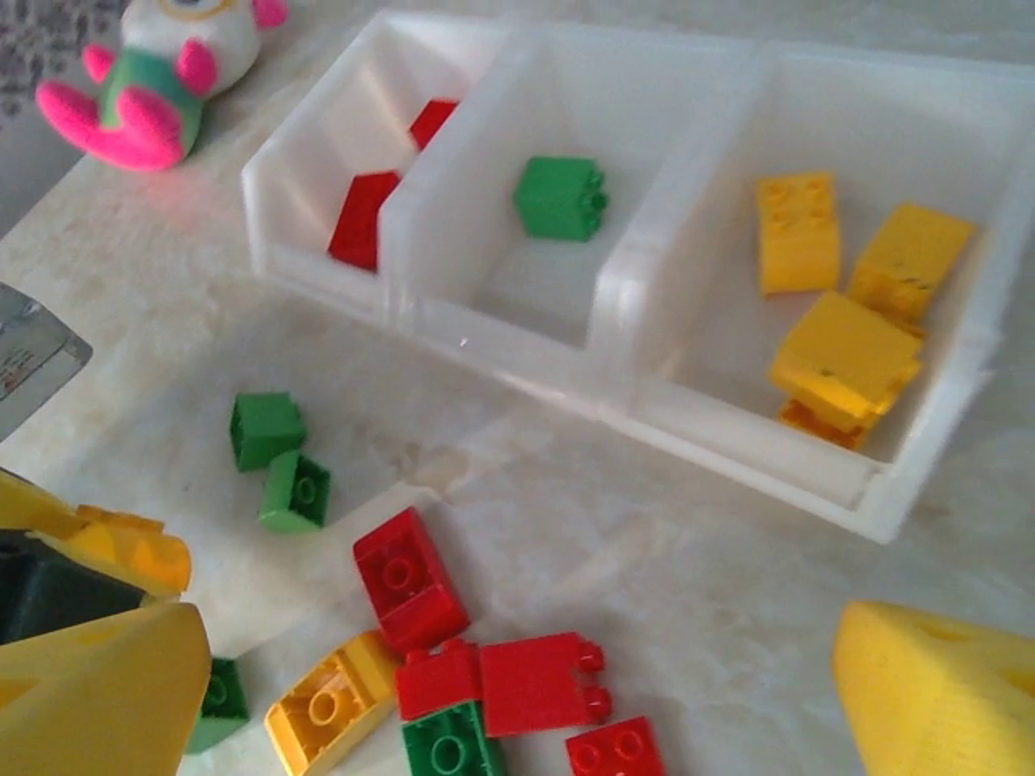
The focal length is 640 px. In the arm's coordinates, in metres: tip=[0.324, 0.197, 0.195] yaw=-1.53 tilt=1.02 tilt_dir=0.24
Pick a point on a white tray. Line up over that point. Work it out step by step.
White tray: at (534, 375)
Going straight down, the gripper lands at: (661, 719)
Offset right in the picture ≈ -0.037 m
Offset up in the picture ≈ 0.140 m
Picture right, in the arm's axes = (cos(yaw), sin(yaw)) = (cos(-1.53), sin(-1.53)) = (0.041, -0.999)
Picture up, in the arm's axes = (-sin(yaw), cos(yaw)) = (0.999, 0.041)
Move = offset right · picture right + offset up · picture up = -0.037 · (0.041, -0.999) + 0.140 · (0.999, 0.041) = (0.138, 0.043) m
New position = tip + move = (0.324, 0.197) + (0.138, 0.043) = (0.462, 0.240) m
Length of the move = √(0.138² + 0.043²) = 0.145 m
Lined up before moving (within 0.02 m)? 0.145 ≥ 0.02, so no
